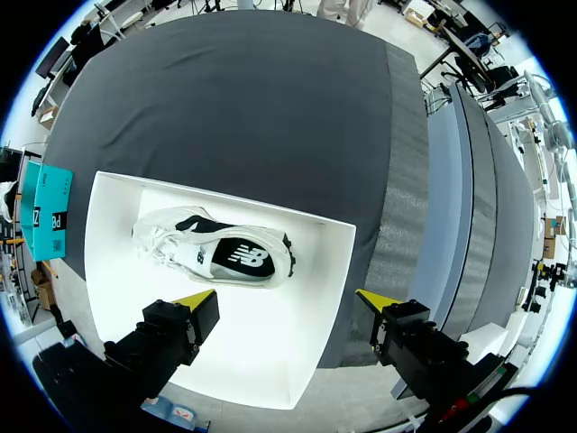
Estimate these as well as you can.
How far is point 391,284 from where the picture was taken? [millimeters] 349 mm, roughly.
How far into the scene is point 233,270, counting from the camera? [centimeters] Close to 28.2 cm.
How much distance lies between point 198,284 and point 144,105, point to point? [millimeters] Looks like 452 mm.
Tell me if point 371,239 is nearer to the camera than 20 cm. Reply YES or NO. NO
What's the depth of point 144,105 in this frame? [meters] It's roughly 0.308 m from the lens.
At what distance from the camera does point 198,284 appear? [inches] I'd say 12.5 in.
